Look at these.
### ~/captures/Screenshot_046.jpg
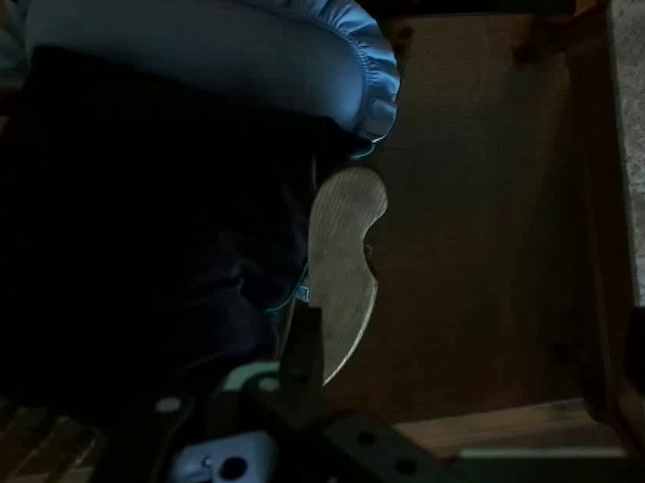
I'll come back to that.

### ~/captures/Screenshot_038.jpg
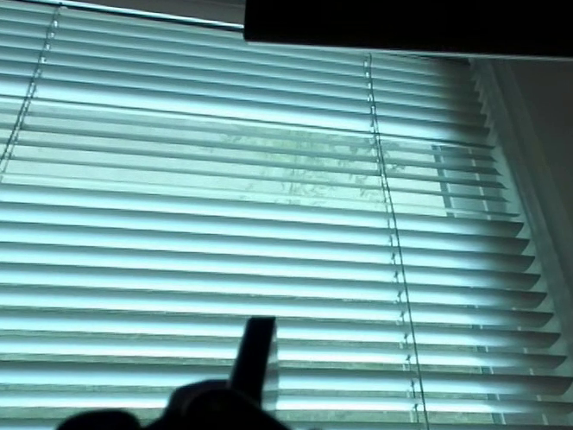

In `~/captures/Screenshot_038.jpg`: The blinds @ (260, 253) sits 20.2in from the camera.
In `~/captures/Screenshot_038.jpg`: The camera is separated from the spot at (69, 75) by 24.3in.
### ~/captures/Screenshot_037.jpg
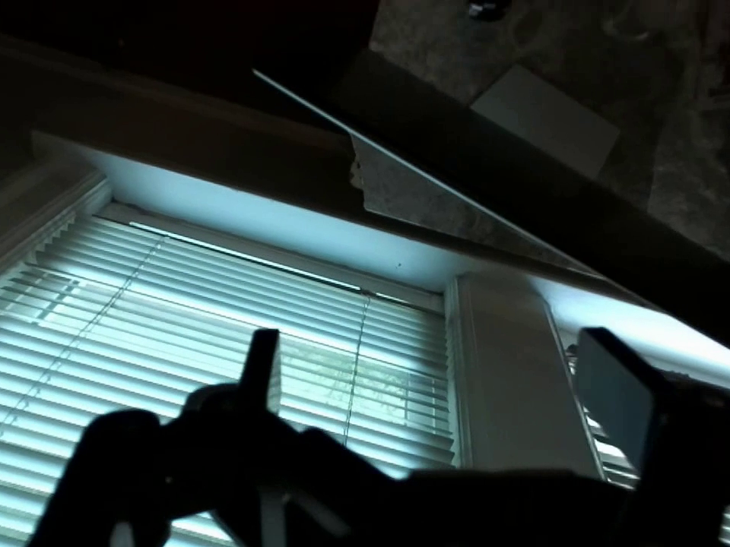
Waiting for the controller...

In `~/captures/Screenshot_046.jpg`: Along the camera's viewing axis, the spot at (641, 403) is 24.5in out.
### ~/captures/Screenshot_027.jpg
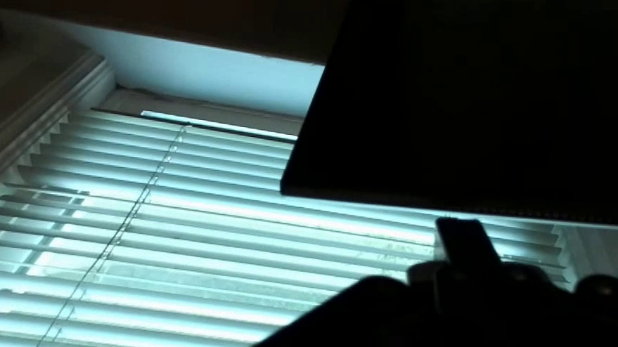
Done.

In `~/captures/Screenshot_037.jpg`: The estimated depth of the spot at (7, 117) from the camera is 39.3in.
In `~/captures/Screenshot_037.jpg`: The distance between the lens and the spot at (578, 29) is 27.5in.
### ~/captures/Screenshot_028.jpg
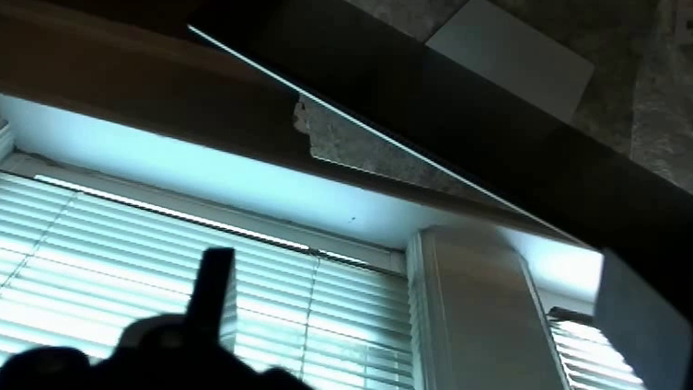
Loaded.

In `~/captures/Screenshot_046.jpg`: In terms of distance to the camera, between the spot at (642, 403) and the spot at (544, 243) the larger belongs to the spot at (544, 243).
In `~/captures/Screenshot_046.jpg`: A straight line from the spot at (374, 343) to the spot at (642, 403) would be 25.3in long.
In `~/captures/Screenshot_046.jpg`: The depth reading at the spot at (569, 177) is 43.0in.
